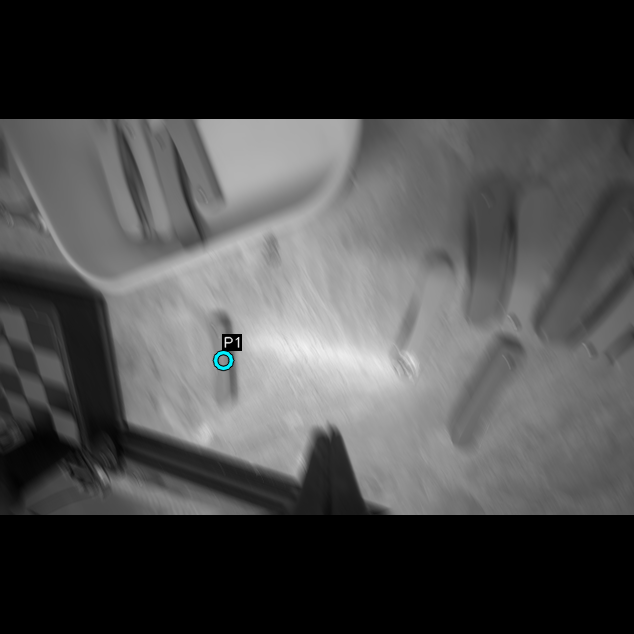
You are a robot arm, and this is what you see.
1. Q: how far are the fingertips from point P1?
Point P1 is 17.9cm away.
